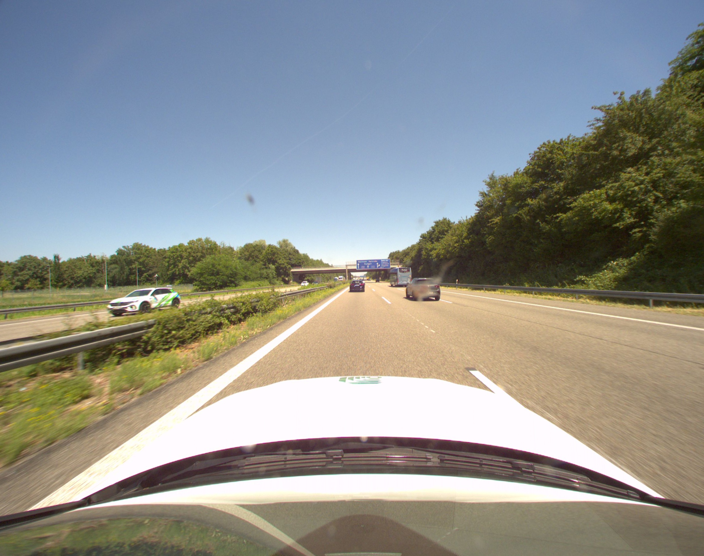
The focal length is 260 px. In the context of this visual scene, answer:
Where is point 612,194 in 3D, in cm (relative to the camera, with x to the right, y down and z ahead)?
(1752, -555, 1809)

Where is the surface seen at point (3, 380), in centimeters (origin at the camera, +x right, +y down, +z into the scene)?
(-563, 164, 420)

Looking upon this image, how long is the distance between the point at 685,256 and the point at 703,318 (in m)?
8.65

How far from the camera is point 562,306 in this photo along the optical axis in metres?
13.4

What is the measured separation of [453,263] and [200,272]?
62.5 meters

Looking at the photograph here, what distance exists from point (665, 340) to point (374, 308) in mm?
9787

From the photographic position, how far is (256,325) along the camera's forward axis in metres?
8.80

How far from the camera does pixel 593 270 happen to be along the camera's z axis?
19964 mm

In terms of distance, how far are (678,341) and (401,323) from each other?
6.51m

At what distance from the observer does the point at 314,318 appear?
10.4 metres

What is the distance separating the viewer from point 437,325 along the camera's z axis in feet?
27.6

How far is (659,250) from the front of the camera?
15.4m

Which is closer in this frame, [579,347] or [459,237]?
[579,347]

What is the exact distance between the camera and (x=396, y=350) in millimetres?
5590

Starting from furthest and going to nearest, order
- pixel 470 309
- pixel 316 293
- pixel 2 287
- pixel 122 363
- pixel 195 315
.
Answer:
pixel 2 287 → pixel 316 293 → pixel 470 309 → pixel 195 315 → pixel 122 363

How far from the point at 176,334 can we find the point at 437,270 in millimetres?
55940

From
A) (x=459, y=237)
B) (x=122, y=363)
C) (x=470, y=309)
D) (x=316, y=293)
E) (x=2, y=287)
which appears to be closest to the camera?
(x=122, y=363)

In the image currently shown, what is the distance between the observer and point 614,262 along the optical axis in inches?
696

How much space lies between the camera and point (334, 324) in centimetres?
890

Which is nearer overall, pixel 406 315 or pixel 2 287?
pixel 406 315

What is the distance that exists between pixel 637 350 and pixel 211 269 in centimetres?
7959

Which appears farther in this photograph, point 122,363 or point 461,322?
point 461,322

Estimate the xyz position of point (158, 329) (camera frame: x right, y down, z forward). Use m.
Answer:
(-4.18, 1.10, 5.56)
